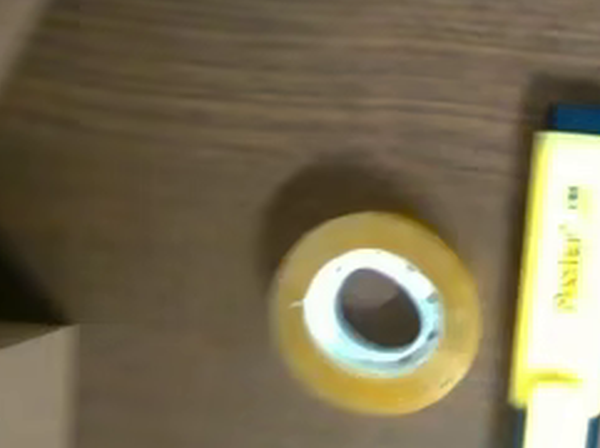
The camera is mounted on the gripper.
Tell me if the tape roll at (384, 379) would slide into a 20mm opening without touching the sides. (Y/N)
N

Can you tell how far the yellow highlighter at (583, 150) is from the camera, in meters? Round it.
0.21

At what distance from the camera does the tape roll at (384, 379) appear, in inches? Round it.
9

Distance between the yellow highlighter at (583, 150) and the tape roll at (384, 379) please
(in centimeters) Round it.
8

